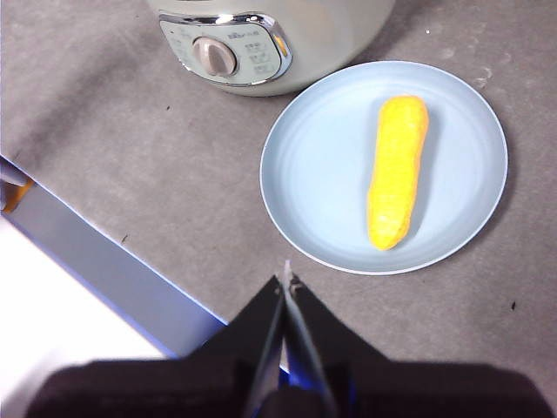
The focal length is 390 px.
(1) Does the corn at 397,171 or the plate at 305,165 sit farther from the camera? Reply in plain English.
Solution: The plate, by depth.
(2) Which is nearest the camera out of the point at 346,97 and the point at 267,49? Reply in plain English.
Solution: The point at 267,49, I think.
(3) which is deeper the point at 419,362 or the point at 276,39
Reply in plain English.
Solution: That would be the point at 276,39.
(4) In this picture, how far from the camera is the point at 313,117, in cm? Reply in plain English.
Solution: Roughly 37.5 cm.
(5) How far is the point at 467,70 from where the picture was taken, in cm? Reply in plain English.
Solution: Close to 36.0 cm.
(6) Give me the range from the camera to the point at 97,194. Report lengths in cm. Reply in plain English.
Solution: 42.8 cm or so.
